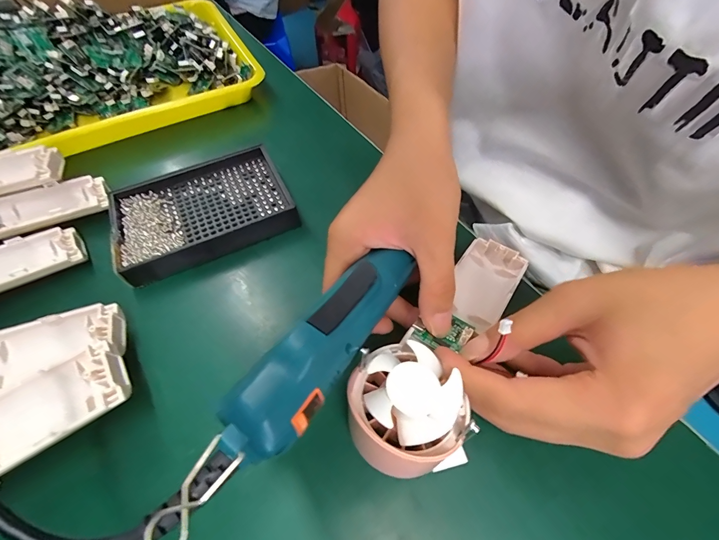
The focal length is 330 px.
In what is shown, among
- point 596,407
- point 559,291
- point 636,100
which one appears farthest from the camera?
point 636,100

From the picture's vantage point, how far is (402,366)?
17.0 cm

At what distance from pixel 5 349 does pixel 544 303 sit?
324 mm

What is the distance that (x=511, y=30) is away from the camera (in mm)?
253

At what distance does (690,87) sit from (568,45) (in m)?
0.092

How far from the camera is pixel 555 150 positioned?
303 millimetres

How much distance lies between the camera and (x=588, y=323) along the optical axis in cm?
15.4

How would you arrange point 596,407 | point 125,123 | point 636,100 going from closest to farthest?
point 596,407 → point 636,100 → point 125,123

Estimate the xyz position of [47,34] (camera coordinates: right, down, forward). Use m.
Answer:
(-0.330, -0.249, 0.347)

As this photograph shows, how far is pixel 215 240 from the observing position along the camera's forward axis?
0.251 m

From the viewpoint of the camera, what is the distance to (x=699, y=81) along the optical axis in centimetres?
17.6

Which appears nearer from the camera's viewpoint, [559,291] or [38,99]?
[559,291]

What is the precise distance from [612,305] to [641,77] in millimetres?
148

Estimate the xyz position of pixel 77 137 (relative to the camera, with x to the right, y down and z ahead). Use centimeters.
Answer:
(-26.4, -12.4, 30.7)

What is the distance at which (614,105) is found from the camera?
227 millimetres

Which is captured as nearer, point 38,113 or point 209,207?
point 209,207

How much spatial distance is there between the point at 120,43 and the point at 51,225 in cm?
25.1

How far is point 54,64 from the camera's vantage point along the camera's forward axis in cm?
34.1

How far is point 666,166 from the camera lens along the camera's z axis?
229mm

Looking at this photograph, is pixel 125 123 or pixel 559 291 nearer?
pixel 559 291

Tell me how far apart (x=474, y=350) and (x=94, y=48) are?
48.9cm

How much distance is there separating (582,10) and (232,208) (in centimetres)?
28.9

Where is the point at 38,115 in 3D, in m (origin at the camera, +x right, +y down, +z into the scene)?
(-0.329, -0.158, 0.337)
